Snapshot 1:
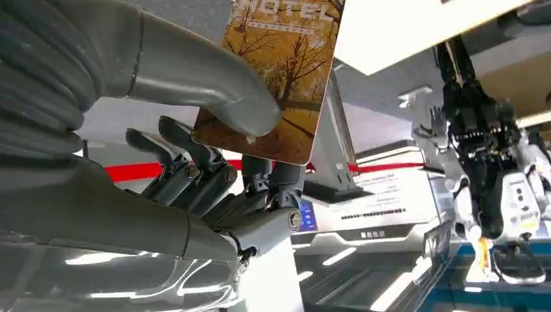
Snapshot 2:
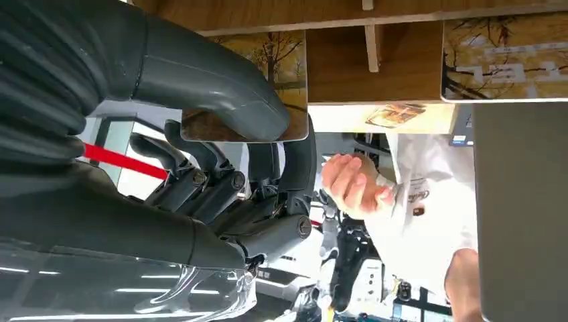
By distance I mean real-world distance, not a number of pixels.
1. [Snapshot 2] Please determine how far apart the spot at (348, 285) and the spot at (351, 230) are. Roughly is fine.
Approx. 0.3 meters.
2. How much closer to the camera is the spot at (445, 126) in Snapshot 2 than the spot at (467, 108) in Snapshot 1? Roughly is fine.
1.3 meters.
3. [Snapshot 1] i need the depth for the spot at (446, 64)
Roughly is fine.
Approx. 1.9 meters.
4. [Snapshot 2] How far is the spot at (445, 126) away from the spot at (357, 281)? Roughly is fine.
Approx. 1.6 meters.
